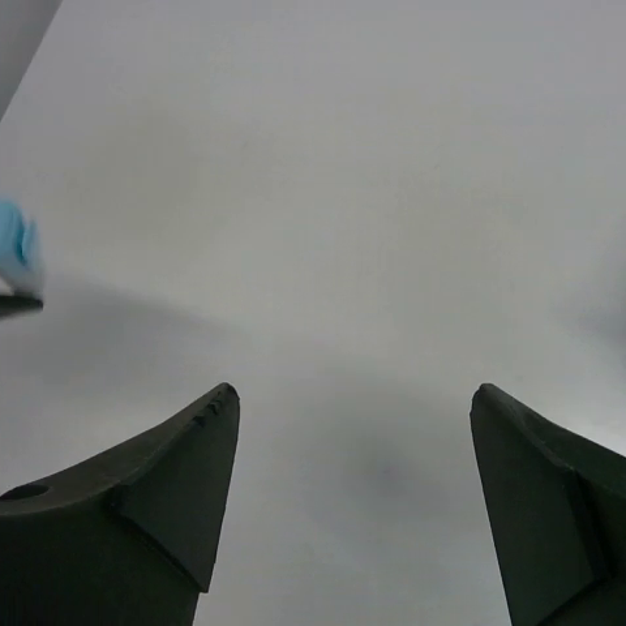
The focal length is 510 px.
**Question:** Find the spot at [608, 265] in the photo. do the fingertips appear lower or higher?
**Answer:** The fingertips are lower in the photo.

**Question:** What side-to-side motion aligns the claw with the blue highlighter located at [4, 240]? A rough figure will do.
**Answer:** Close to 14cm to the left.

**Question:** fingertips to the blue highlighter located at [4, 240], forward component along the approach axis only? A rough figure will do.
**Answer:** 7cm in the pointing direction.

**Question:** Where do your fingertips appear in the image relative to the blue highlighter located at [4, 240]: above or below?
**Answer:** The fingertips appear below the blue highlighter located at [4, 240] in the image.

